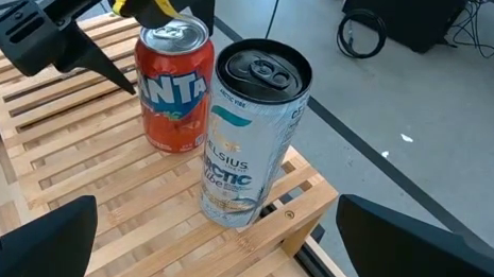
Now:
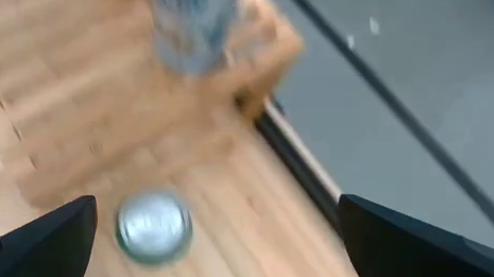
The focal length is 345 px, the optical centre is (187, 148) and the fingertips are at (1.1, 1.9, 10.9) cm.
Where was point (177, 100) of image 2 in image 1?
[224, 252]
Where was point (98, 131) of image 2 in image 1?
out of view
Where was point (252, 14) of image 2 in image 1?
[288, 167]
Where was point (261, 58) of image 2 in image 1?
[300, 209]
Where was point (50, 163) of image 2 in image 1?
out of view
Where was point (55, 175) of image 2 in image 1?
out of view
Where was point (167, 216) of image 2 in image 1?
out of view
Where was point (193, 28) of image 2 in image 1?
[239, 200]
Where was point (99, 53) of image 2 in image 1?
[156, 209]
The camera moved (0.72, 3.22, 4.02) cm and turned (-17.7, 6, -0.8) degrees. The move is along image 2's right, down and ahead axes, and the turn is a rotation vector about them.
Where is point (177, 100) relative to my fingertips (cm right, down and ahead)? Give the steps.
Same point in image 1: (224, 252)
Lens distortion: small
With the camera's turn undone = (224, 252) rotated by (17.7, -6, 0.8) degrees = (186, 142)
Parallax in y = 142 - 100 = 42 px
Pixels from centre = 142 - 148 = -6 px
Depth = (focal length · move down - pixels from centre · move ahead) / parallax = (345 · 3.22 - (-6) · 4.02) / 42 = (1110.9 - (-24.12)) / 42 = 1135.02 / 42 = 27.0 cm
Right of the camera = (x - centre x) · depth / focal length = (177 - 187) · 27.0 / 345 = -0.8 cm
Down from the camera = (y - centre y) · depth / focal length = (100 - 148) · 27.0 / 345 = -3.8 cm
From the fingertips = (right, down, depth) - fingertips = (-0.8, -3.8, 27.0) - (1.1, 1.9, 10.9) = (-1.9, -5.7, 16.1) cm
Is that point where the fingertips would close? no
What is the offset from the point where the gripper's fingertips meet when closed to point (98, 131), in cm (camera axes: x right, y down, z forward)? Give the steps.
Same point in image 1: out of view, so can't triangulate
Depth by eye ≈ 24.4 cm
Right of the camera = (x - centre x) · depth / focal length = (98 - 187) · 24.4 / 345 = -6.3 cm
Down from the camera = (y - centre y) · depth / focal length = (131 - 148) · 24.4 / 345 = -1.2 cm
From the fingertips = (right, down, depth) - fingertips = (-6.3, -1.2, 24.4) - (1.1, 1.9, 10.9) = (-7.4, -3.1, 13.5) cm
Is that point where the fingertips would close? no
